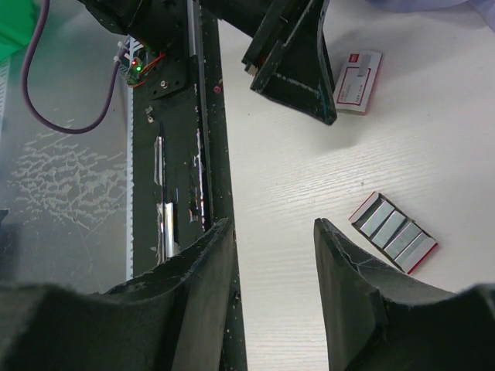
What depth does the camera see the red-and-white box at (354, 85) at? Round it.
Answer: About 36 centimeters.
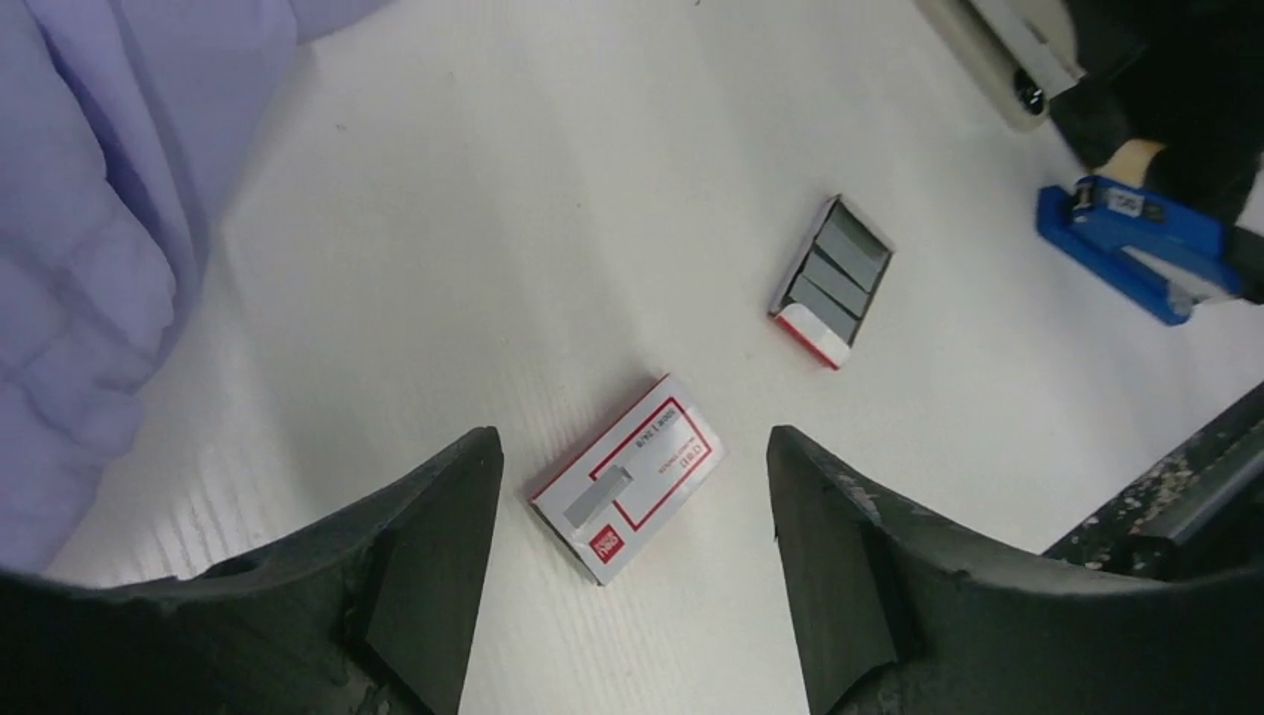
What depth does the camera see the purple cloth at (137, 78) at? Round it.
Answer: About 15 centimeters.
